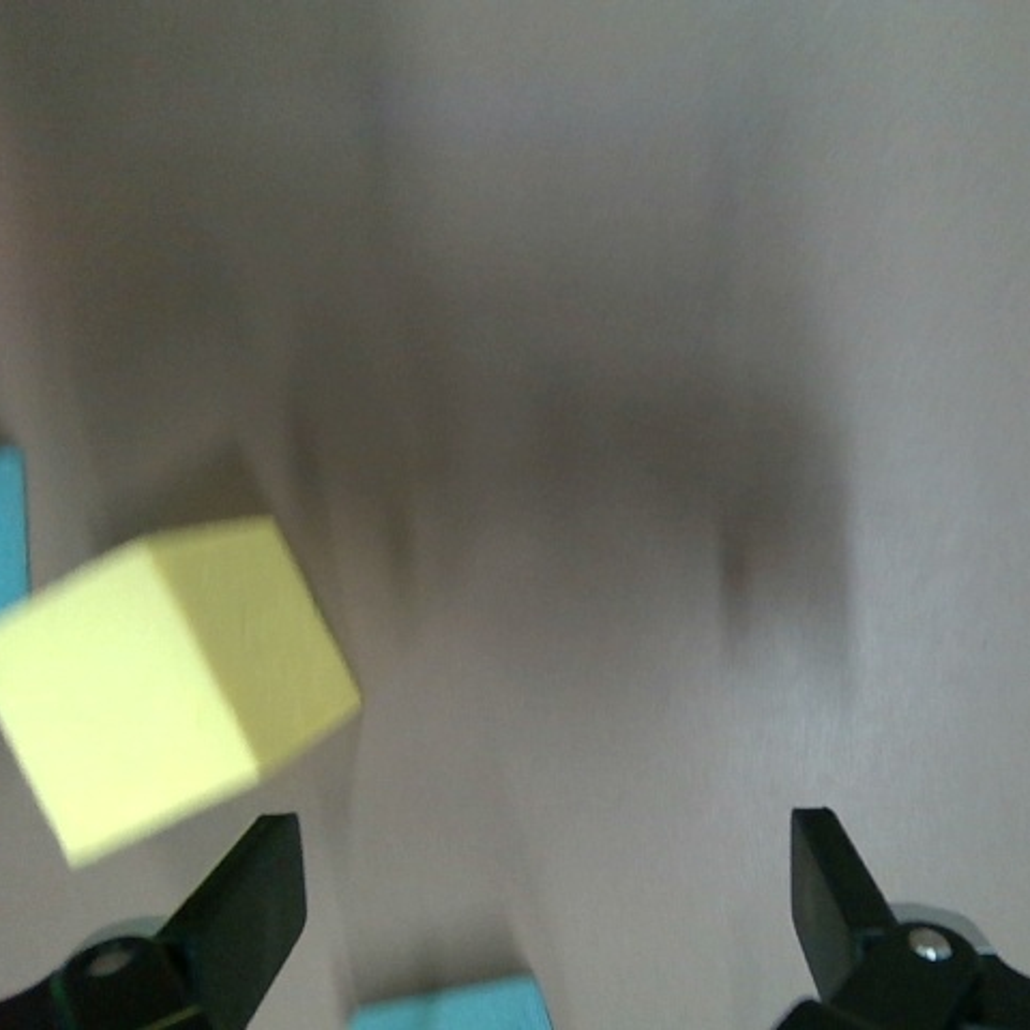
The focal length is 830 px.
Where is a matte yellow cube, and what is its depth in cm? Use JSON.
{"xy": [162, 677], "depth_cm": 19.9}
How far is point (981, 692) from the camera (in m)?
0.224
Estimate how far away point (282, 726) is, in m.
0.212
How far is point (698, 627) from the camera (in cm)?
23.3
